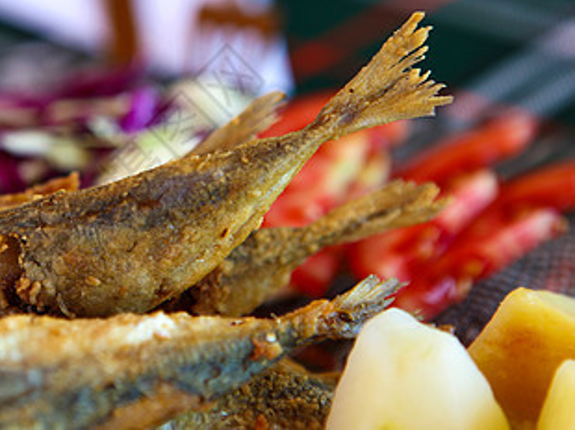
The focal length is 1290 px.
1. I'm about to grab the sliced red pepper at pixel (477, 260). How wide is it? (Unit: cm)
1.2 cm.
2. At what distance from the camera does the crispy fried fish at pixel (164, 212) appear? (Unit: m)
0.239 m.
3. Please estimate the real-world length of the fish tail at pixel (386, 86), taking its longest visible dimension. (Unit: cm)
2.6 cm.
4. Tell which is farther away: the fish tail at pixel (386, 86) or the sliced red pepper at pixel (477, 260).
The sliced red pepper.
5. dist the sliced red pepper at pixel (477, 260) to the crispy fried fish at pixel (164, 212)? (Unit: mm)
121 mm.
